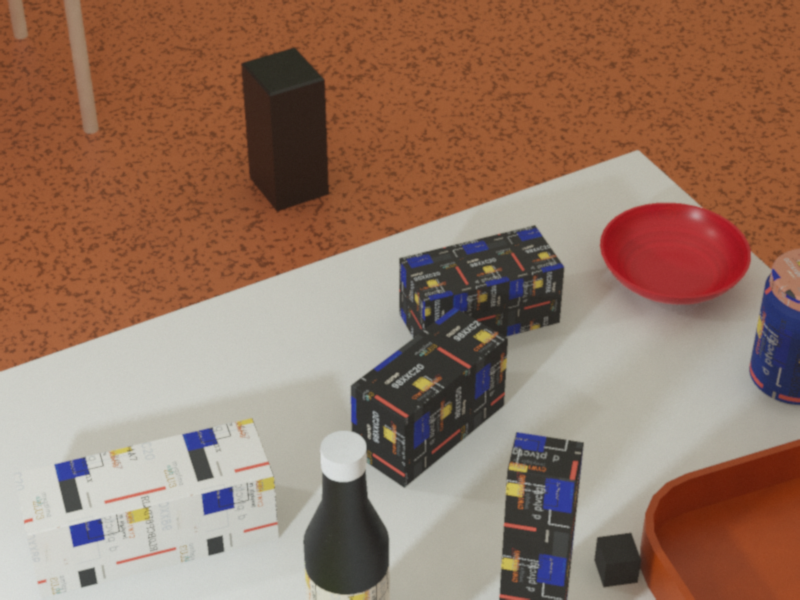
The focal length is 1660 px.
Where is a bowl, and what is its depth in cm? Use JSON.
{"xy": [675, 252], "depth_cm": 160.0}
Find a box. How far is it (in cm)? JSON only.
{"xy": [147, 506], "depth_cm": 126.3}
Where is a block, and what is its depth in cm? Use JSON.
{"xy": [617, 559], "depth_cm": 128.4}
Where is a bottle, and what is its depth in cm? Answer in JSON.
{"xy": [346, 529], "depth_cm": 112.1}
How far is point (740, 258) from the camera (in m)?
1.56
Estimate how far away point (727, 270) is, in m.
1.57
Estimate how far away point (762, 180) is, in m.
3.04
